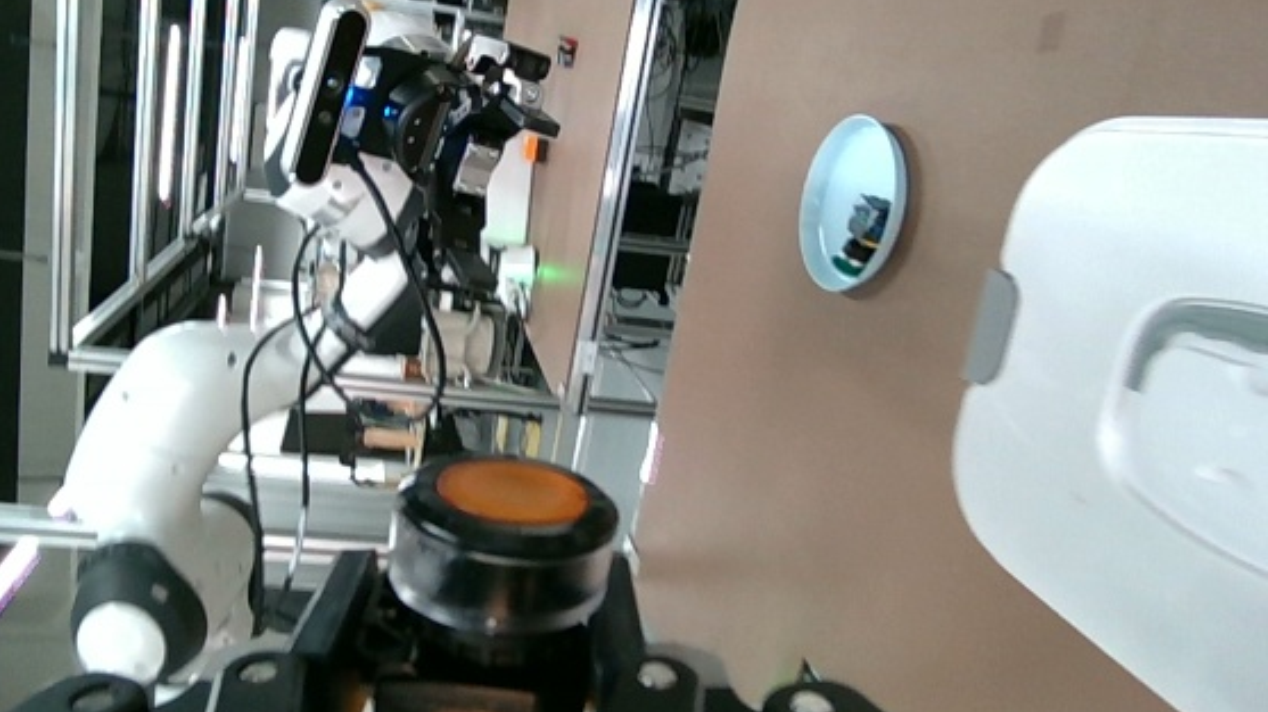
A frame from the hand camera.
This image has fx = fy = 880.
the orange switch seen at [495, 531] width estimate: 4 cm
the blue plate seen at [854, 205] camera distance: 92 cm
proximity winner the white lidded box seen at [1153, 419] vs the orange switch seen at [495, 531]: the orange switch
